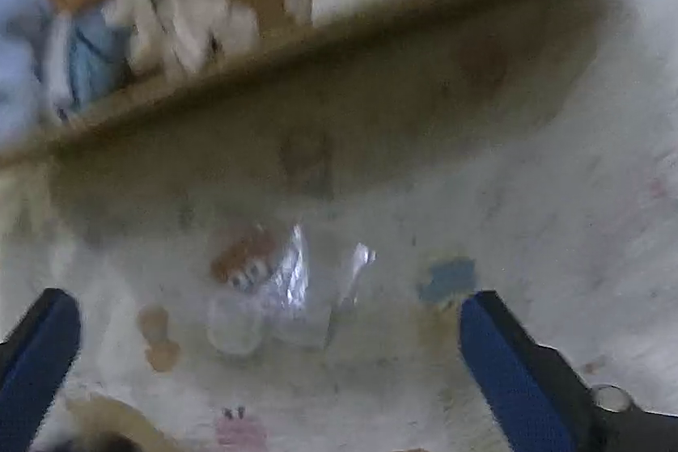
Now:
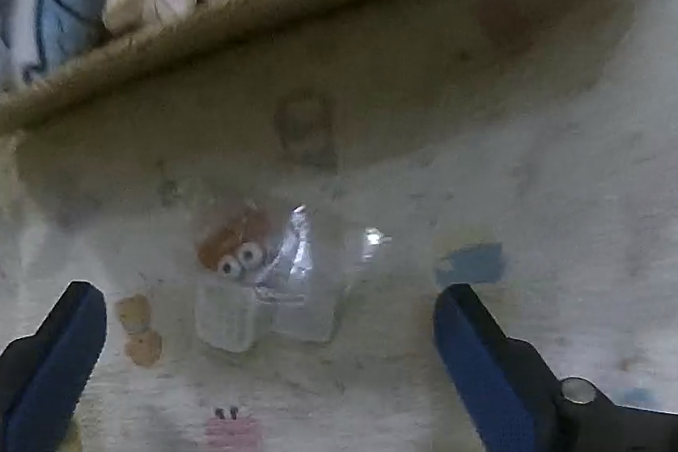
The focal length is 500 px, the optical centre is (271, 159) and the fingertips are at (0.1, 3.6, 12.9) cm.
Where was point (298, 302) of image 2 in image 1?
[297, 312]
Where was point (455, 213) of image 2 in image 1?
[434, 233]
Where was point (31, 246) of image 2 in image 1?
[61, 264]
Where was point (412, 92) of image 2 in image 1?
[400, 125]
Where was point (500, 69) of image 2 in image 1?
[476, 104]
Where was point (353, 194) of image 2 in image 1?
[346, 216]
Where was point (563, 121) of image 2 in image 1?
[530, 149]
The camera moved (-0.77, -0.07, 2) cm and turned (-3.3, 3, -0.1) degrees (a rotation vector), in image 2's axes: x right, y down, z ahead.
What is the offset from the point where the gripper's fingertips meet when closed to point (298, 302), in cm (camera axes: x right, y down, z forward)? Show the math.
Same point in image 1: (297, 312)
Lens distortion: small
With the camera's turn undone = (297, 312) rotated by (3.3, -3, 0.1) degrees = (270, 281)
Parallax in x = 270 - 298 = -28 px
Pixels from centre = 270 - 271 = -1 px
Depth = (focal length * move right - pixels from centre * move ahead) / parallax = (500 * (-0.77) - (-1) * 2) / (-28) = (-385 - (-2)) / (-28) = -383 / (-28) = 13.7 cm
Right of the camera = (x - centre x) * depth / focal length = (298 - 271) * 13.7 / 500 = 0.7 cm
Down from the camera = (y - centre y) * depth / focal length = (302 - 159) * 13.7 / 500 = 3.9 cm
Offset = (right, down, depth) - fingertips = (0.7, 3.9, 13.7) - (0.1, 3.6, 12.9) = (0.6, 0.3, 0.8) cm
Is that point where the fingertips would close? maybe
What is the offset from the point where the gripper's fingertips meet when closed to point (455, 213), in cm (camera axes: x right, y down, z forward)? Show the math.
Same point in image 1: (434, 233)
Lens distortion: small
With the camera's turn undone = (434, 233) rotated by (3.3, -3, 0.1) degrees = (404, 203)
Parallax in x = 404 - 455 = -51 px
Pixels from centre = 404 - 271 = 133 px
Depth = (focal length * move right - pixels from centre * move ahead) / parallax = (500 * (-0.77) - 133 * 2) / (-51) = (-385 - 266) / (-51) = -651 / (-51) = 12.8 cm
Right of the camera: about 5.0 cm
Down from the camera: about 1.5 cm
Offset = (right, down, depth) - fingertips = (5.0, 1.5, 12.8) - (0.1, 3.6, 12.9) = (4.9, -2.1, -0.1) cm
Is that point where the fingertips would close? no
